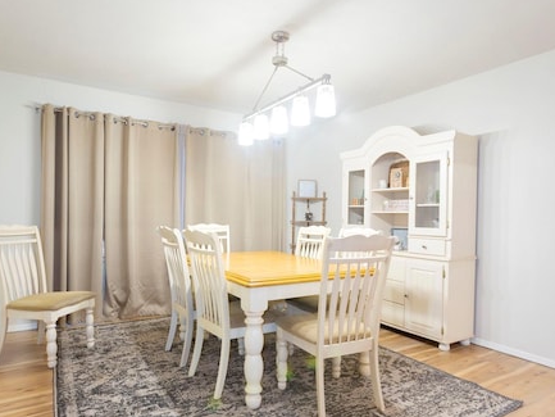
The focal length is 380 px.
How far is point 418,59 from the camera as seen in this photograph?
286 cm

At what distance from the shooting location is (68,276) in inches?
137

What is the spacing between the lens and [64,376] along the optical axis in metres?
2.36

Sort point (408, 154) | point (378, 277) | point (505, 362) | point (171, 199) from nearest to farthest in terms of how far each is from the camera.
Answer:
point (378, 277)
point (505, 362)
point (408, 154)
point (171, 199)

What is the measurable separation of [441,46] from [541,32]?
585 millimetres

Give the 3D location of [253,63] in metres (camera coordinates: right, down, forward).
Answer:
(-0.19, -1.12, 3.00)

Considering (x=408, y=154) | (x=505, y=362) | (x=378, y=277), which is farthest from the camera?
(x=408, y=154)

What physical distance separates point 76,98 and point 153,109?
71cm

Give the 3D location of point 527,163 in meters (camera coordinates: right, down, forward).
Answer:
(1.86, -0.33, 2.79)

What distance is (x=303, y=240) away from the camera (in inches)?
134

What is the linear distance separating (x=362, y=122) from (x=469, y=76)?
4.11 ft

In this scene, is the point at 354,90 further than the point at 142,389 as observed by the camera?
Yes

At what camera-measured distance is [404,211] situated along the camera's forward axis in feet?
11.5

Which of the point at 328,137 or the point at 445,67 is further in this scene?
the point at 328,137

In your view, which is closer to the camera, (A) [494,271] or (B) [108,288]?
(A) [494,271]

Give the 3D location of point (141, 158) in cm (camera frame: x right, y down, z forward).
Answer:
(-138, -50, 388)

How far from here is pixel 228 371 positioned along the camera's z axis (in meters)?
2.47

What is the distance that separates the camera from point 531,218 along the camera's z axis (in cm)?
276

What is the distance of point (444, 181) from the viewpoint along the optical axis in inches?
117

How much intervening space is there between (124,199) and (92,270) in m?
0.74

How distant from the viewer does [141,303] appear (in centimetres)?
375

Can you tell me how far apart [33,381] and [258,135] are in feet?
6.95

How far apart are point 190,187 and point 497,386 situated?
10.6 feet
